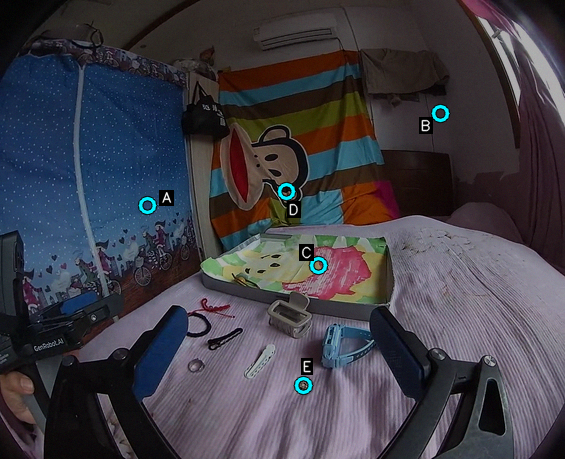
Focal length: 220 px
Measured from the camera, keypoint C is 0.47 metres away.
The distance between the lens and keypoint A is 0.92 metres.
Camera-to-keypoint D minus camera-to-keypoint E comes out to 1.30 metres.
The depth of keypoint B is 1.19 metres.
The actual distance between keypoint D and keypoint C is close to 1.12 metres.
